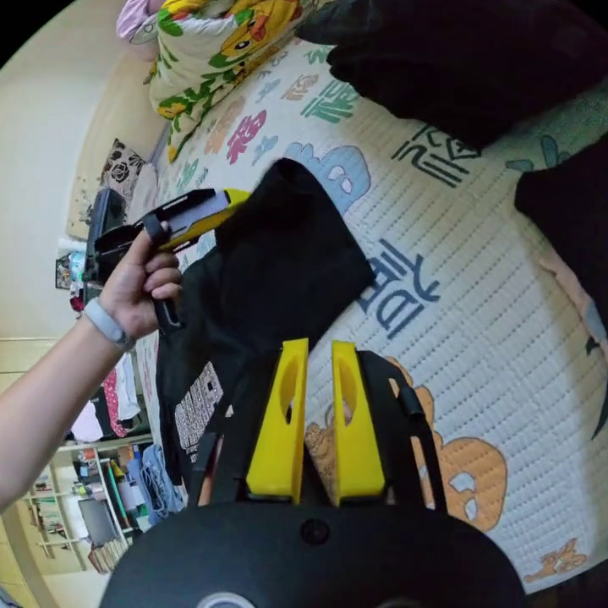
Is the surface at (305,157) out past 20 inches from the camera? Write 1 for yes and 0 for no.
0
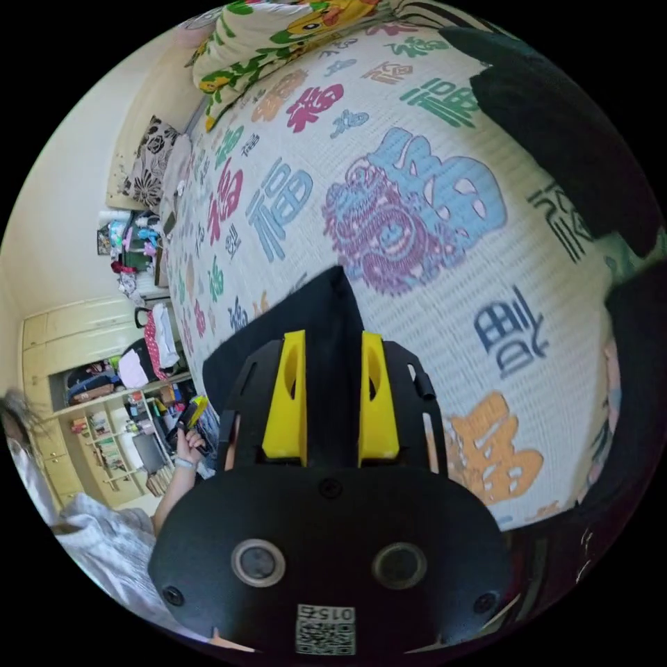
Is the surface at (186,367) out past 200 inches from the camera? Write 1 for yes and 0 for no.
0
